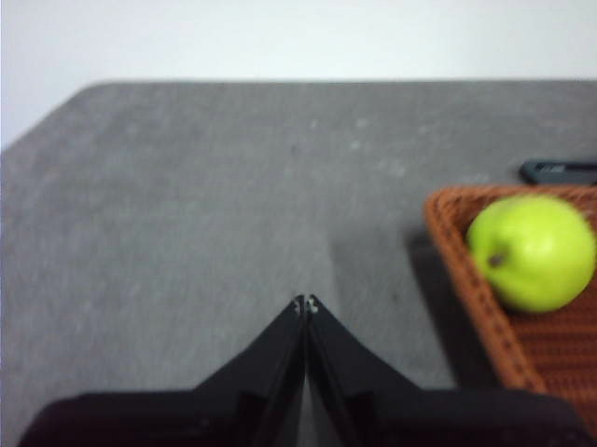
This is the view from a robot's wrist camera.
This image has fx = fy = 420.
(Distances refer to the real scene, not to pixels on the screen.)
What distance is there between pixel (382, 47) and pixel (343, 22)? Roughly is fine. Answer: 8 centimeters.
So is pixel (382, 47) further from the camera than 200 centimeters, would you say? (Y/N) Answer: N.
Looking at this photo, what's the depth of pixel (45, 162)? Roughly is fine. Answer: 47 centimeters.
